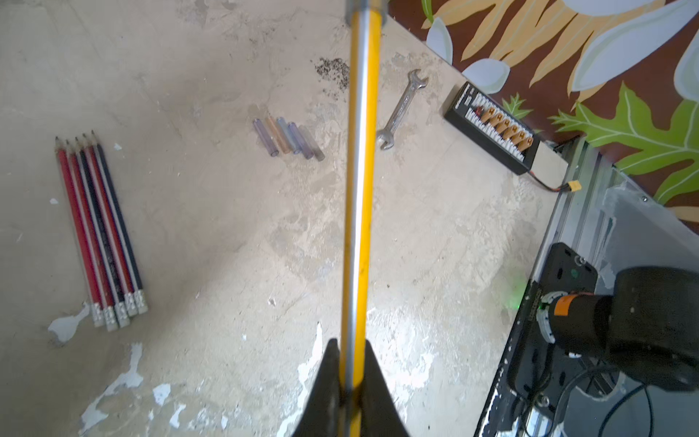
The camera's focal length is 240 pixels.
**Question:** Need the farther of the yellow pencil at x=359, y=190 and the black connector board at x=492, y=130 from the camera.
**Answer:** the black connector board

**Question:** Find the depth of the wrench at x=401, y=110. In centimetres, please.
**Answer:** 35.2 centimetres

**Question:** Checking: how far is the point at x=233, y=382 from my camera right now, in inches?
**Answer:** 8.9 inches

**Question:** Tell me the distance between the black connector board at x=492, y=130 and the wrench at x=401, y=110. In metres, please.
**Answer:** 0.138 metres

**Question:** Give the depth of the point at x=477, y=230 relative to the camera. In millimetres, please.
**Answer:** 330 millimetres

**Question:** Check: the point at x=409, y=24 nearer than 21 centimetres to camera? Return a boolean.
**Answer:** false

